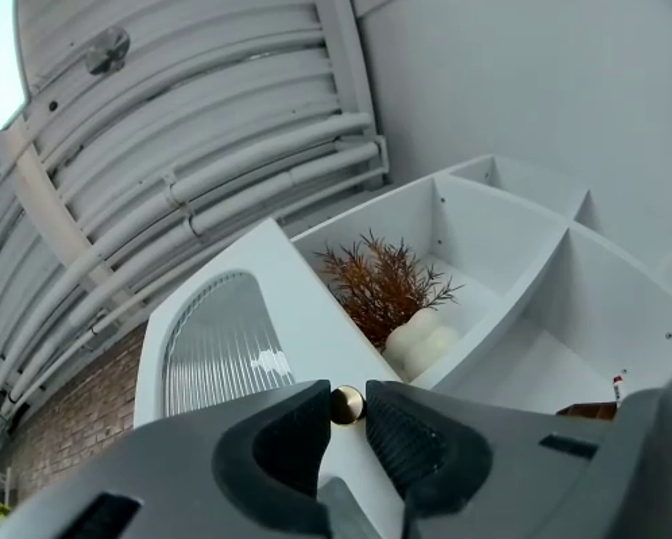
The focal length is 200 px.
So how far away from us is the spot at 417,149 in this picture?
97.8cm.
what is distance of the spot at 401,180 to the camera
121.8cm.
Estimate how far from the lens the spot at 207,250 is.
88.9cm.
